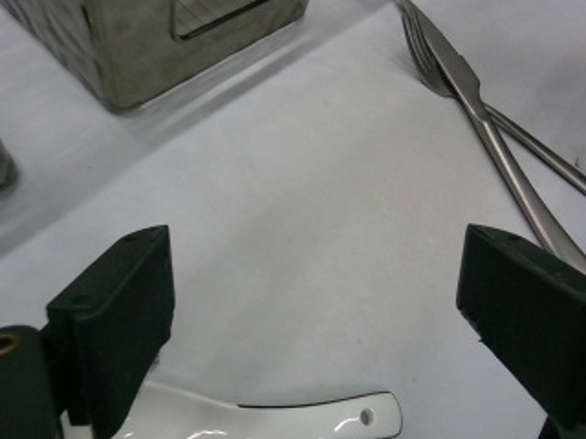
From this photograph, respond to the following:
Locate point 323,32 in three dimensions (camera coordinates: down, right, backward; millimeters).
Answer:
(-125, 20, -263)

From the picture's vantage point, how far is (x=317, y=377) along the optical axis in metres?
0.168

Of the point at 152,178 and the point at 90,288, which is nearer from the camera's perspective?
the point at 90,288

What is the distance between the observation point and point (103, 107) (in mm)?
197

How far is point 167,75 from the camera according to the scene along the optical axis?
198mm

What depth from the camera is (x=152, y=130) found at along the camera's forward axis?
0.653ft

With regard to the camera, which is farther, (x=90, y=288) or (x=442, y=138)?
(x=442, y=138)

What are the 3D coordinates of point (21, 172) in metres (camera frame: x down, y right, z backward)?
(-0.021, -0.120, -0.172)

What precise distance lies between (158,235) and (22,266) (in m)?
0.103

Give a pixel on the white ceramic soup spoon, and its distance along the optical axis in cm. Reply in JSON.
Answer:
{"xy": [264, 416], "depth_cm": 14.9}

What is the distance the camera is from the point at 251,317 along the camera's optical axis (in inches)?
6.76

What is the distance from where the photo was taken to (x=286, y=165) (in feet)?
0.690

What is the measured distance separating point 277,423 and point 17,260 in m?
0.122

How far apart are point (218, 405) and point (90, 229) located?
0.300 ft

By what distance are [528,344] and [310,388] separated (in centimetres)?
10.6

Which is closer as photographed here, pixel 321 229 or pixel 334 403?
pixel 334 403

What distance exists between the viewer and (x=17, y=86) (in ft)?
0.623

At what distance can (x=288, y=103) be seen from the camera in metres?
0.229
